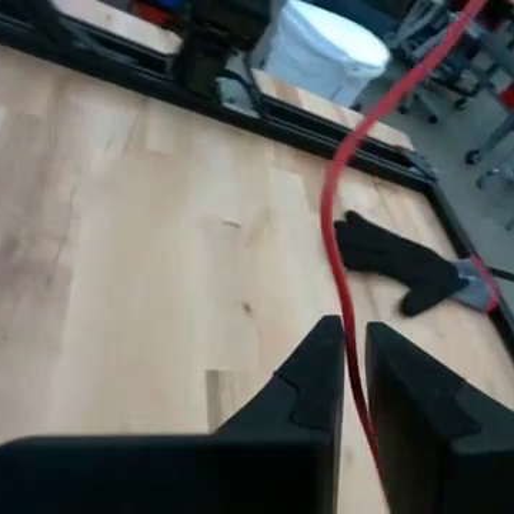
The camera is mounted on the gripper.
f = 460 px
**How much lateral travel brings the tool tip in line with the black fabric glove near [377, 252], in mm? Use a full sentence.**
To line the gripper up with the black fabric glove near [377, 252], it needs to move 58 millimeters to the right.

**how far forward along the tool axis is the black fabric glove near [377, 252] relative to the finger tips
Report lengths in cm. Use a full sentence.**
For the fingertips to be even with the black fabric glove near [377, 252], the arm must advance 36.9 centimeters.

